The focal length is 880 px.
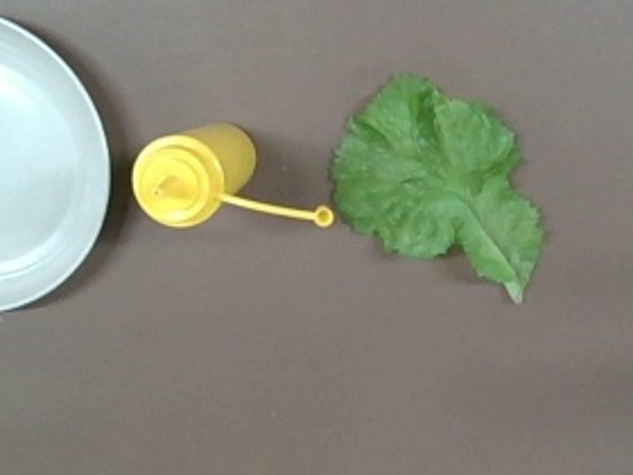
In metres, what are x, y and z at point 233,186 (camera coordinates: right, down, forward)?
(-0.046, -0.029, 0.508)

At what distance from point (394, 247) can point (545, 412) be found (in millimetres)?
170

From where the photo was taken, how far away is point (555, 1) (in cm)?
56.4

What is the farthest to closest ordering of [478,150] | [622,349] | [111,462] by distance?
[111,462] > [622,349] > [478,150]

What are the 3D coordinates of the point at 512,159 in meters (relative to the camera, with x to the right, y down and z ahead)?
(0.130, -0.052, 0.576)

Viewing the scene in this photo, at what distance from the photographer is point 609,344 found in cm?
60.8

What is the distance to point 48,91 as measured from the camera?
587mm

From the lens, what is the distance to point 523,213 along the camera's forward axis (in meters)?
0.581

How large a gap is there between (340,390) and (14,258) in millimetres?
242

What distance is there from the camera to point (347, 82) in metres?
0.582

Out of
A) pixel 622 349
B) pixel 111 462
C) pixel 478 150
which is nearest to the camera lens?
pixel 478 150

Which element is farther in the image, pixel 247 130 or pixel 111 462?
pixel 111 462

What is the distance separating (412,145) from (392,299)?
0.110 metres

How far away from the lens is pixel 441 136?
571 millimetres

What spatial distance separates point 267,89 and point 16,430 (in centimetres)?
30.7

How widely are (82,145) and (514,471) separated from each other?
0.381 meters

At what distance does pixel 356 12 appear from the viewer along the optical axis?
57.3 centimetres

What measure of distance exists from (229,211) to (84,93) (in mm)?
119

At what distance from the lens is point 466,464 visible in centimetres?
63.2

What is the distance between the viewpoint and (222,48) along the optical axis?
0.583 metres

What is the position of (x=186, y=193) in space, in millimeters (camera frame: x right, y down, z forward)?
(-65, -22, 451)

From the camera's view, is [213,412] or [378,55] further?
[213,412]

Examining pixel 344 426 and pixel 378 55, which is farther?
pixel 344 426
